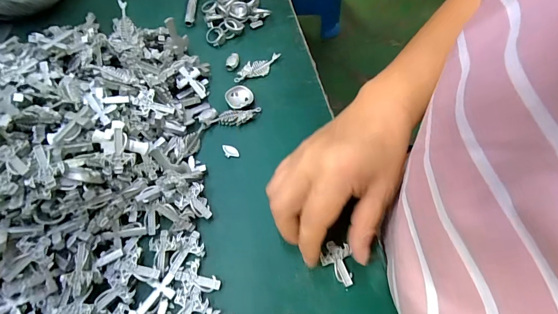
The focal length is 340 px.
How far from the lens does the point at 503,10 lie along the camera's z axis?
0.179 metres

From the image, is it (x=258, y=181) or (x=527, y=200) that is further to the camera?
(x=258, y=181)

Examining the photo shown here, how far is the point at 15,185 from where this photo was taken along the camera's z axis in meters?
0.233

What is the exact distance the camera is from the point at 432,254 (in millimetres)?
194

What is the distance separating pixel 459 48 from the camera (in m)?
0.204

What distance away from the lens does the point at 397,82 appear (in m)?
0.269

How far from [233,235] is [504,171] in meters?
0.198

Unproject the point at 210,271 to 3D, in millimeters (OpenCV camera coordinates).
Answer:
(-54, 89, 263)

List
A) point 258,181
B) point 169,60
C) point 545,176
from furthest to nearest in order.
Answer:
point 169,60 > point 258,181 > point 545,176

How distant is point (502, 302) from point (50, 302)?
281mm

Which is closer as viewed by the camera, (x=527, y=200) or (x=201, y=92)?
(x=527, y=200)

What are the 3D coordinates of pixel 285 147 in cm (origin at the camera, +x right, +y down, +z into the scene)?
(0.6, -0.9, 32.4)

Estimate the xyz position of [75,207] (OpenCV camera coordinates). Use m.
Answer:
(-0.148, 0.037, 0.245)

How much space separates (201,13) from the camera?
0.400m

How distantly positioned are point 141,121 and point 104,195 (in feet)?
0.230

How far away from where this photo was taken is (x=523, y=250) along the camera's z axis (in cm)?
15.3

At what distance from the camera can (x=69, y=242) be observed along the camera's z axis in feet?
0.822

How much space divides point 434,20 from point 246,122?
0.194 metres

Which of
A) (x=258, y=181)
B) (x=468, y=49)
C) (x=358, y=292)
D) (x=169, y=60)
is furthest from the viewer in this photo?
(x=169, y=60)

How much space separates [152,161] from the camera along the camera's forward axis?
0.937 ft

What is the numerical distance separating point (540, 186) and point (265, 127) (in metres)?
0.226

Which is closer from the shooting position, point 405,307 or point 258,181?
point 405,307

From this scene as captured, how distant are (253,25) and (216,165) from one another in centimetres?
18.1
